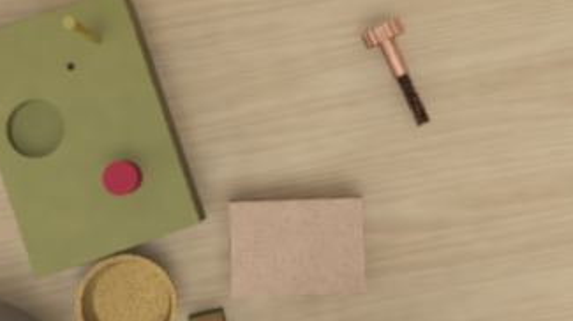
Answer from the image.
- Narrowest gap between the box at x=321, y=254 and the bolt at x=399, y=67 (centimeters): 5.0
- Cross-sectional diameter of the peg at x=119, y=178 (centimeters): 1.8
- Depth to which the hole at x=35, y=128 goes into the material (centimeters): 1.0
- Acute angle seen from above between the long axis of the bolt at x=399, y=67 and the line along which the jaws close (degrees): 65
